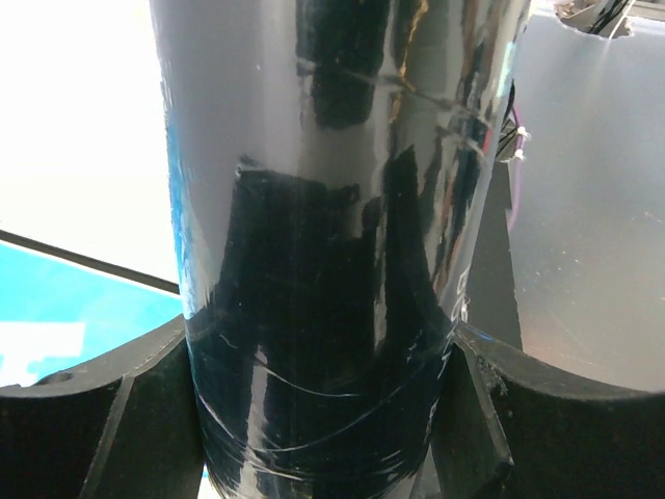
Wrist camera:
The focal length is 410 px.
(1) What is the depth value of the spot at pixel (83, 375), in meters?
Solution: 0.08 m
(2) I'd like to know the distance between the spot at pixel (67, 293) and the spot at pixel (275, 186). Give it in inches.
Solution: 13 in
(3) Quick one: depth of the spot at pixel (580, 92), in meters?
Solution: 0.54 m
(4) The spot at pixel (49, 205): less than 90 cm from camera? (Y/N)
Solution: Y
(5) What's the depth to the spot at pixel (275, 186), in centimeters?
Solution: 7 cm
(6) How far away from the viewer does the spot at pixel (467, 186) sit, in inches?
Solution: 3 in
